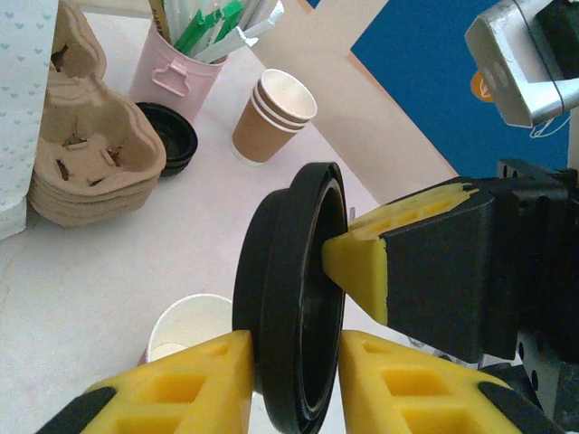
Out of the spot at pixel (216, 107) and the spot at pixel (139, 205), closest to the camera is the spot at pixel (139, 205).
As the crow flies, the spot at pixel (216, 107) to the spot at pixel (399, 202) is 462 millimeters.
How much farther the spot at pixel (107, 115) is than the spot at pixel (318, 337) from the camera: 189 millimeters.
